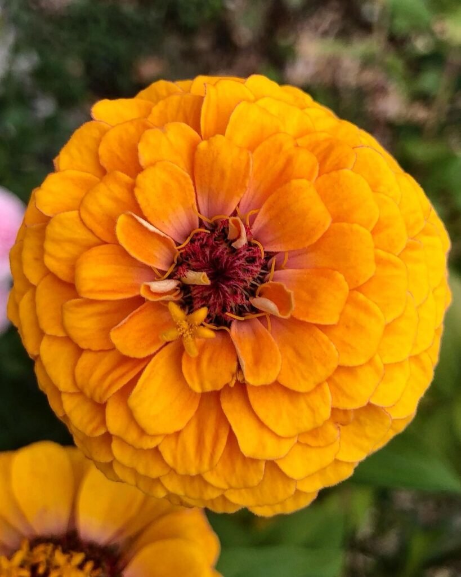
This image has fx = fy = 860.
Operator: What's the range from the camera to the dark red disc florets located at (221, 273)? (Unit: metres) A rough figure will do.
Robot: 0.17m
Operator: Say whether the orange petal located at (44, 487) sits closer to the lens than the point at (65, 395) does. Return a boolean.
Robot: false
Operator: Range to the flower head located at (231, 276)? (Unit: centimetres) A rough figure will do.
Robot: 16cm
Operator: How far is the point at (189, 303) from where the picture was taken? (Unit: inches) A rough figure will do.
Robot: 7in
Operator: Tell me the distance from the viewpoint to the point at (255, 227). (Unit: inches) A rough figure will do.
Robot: 6in
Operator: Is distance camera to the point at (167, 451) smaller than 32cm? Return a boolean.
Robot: true
